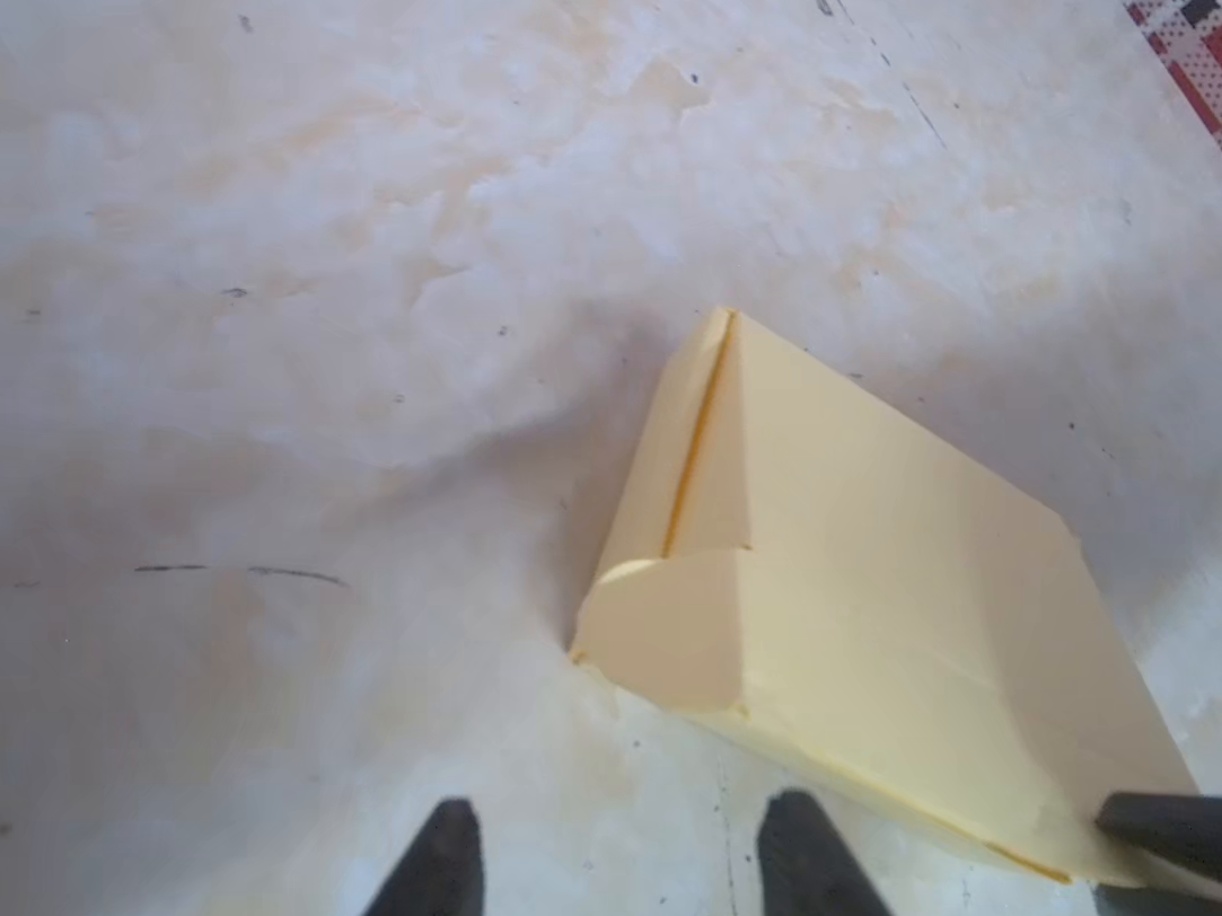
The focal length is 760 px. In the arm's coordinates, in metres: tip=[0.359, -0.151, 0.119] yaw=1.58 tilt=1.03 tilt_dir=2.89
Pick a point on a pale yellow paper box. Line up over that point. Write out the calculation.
Pale yellow paper box: pixel (845, 600)
Where the gripper would land: (431, 859)
Offset right in the image ~ 0.064 m
Offset up in the image ~ 0.043 m
Image right, in the arm's axes = (cos(yaw), sin(yaw)) = (cos(1.58), sin(1.58)) = (-0.009, 1.000)
Image up, in the arm's axes = (-sin(yaw), cos(yaw)) = (-1.000, -0.009)
Move = offset right * image right + offset up * image up = 0.064 * (-0.009, 1.000) + 0.043 * (-1.000, -0.009) = (-0.044, 0.064) m
New position = tip + move = (0.359, -0.151) + (-0.044, 0.064) = (0.315, -0.087) m
Distance to move = sqrt((-0.044)**2 + 0.064**2) = 0.078 m
Lined up already (within 0.02 m)? 0.078 >= 0.02, so no
